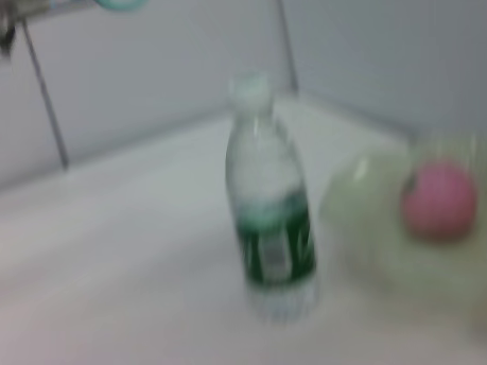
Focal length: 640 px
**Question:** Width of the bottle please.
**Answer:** around 5.7 cm

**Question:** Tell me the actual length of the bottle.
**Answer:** around 18.7 cm

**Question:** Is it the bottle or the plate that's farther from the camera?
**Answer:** the plate

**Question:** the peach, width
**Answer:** around 6.0 cm

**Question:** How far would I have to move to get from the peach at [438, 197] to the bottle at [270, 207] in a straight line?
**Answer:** around 15.7 cm

